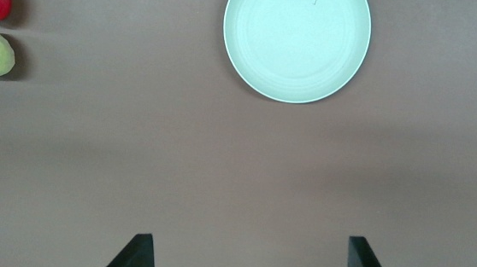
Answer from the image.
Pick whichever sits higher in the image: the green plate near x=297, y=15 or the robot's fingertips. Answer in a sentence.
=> The green plate near x=297, y=15 is higher in the image.
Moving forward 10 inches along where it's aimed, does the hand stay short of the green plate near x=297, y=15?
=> yes
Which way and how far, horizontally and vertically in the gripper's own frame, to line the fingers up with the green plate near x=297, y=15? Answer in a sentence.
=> The in-plane displacement from the gripper axis to the green plate near x=297, y=15 amounts to 0.048 meters right and 0.186 meters up.
